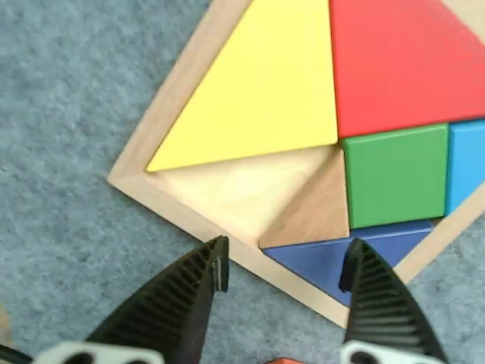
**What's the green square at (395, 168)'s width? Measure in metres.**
0.033

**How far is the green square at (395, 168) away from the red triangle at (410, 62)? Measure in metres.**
0.034

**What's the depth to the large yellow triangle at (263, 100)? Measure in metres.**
0.111

